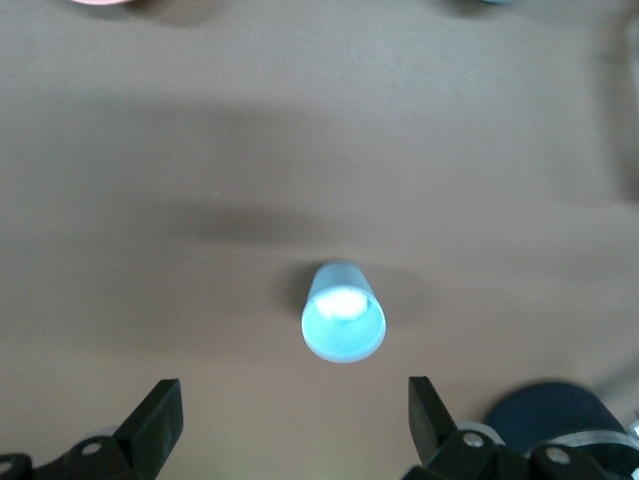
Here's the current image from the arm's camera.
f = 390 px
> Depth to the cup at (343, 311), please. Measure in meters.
0.405m.
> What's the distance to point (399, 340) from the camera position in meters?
0.450m.
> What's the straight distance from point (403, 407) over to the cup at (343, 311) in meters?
0.180m.
